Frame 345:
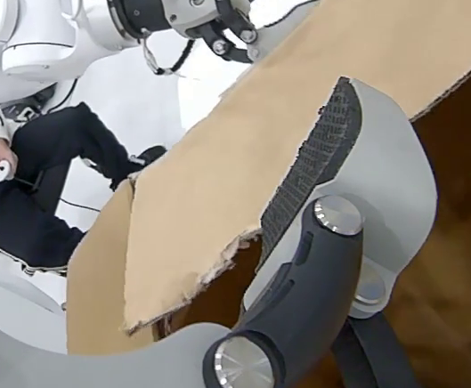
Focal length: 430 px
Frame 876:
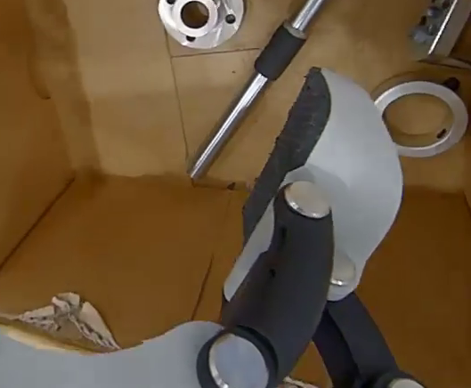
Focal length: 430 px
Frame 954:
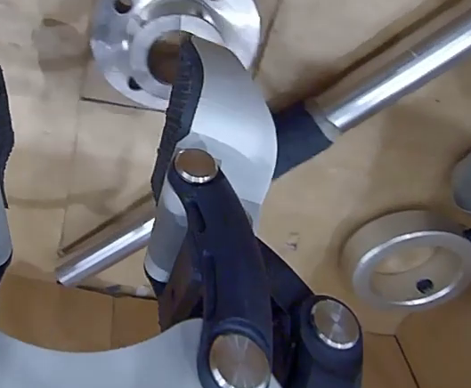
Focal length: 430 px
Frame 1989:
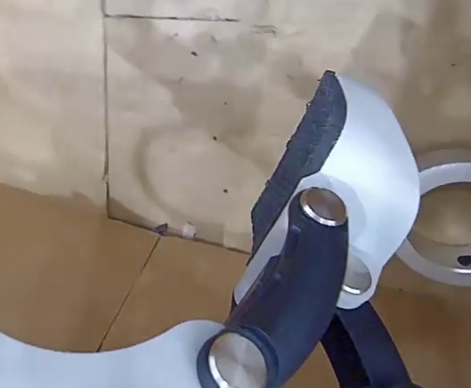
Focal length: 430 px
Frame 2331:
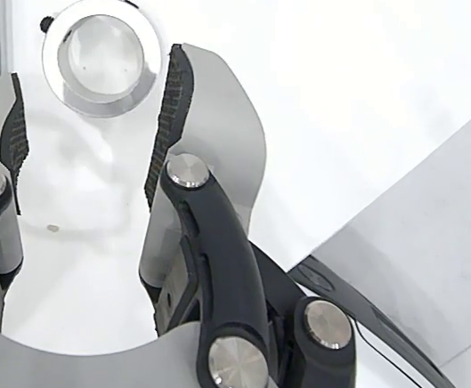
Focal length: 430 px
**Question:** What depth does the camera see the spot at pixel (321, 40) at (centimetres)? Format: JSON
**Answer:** {"estimate_cm": 17.2}

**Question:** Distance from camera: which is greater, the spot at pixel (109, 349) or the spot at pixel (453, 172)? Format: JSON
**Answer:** {"estimate": "spot at pixel (453, 172)"}

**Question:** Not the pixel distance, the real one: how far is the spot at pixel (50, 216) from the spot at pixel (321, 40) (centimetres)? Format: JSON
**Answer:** {"estimate_cm": 14.2}

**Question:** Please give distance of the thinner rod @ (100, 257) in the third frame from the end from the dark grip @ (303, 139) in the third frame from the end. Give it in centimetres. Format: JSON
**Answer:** {"estimate_cm": 10.6}

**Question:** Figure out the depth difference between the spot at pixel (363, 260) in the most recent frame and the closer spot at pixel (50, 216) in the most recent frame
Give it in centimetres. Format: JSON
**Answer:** {"estimate_cm": 73.9}

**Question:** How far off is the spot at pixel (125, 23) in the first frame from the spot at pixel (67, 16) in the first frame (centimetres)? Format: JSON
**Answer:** {"estimate_cm": 5.1}

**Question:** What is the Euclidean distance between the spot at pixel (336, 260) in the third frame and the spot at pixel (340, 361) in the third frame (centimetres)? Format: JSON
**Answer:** {"estimate_cm": 14.5}

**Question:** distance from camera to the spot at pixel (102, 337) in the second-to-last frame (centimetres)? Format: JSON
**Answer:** {"estimate_cm": 18.7}

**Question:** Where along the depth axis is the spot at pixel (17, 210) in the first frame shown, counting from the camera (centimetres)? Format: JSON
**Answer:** {"estimate_cm": 120.4}

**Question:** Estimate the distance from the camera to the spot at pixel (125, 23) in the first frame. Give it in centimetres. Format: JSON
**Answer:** {"estimate_cm": 30.0}

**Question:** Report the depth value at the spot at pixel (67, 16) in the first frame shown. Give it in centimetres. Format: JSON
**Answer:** {"estimate_cm": 30.0}

